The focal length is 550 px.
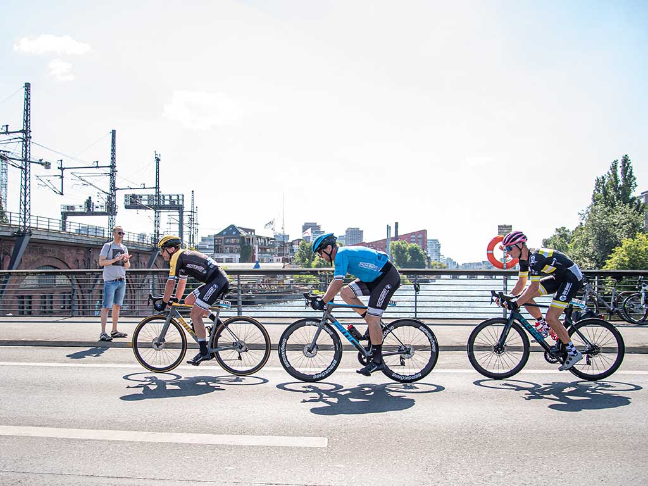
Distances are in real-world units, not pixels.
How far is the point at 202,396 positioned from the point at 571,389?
420 cm

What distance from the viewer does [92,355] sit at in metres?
8.52

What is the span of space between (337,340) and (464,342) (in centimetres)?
339

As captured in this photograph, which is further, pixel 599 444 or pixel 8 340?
pixel 8 340

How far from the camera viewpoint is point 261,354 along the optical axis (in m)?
7.07

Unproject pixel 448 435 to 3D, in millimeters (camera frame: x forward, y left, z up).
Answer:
(4664, -1062, -1645)

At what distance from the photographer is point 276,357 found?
8227 millimetres

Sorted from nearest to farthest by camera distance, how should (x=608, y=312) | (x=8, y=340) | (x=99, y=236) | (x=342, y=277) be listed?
1. (x=342, y=277)
2. (x=8, y=340)
3. (x=608, y=312)
4. (x=99, y=236)

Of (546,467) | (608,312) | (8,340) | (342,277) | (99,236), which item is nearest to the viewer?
(546,467)

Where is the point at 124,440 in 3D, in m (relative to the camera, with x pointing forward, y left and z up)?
(4.55, 1.66, -1.65)

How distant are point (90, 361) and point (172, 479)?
4.91m

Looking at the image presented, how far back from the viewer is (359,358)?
6.79m

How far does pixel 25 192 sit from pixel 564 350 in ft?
137

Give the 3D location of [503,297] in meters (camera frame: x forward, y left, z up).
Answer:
(6.87, -2.26, -0.69)

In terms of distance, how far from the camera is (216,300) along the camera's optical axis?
23.5 ft

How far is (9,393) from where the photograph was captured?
613 cm

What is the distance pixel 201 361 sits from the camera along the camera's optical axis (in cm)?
718

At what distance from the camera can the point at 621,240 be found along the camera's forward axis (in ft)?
200

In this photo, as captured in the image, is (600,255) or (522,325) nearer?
(522,325)

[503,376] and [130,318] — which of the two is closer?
[503,376]

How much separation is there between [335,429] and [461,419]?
1.23m

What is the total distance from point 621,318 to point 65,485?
13854 millimetres

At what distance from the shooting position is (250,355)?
7.07 metres
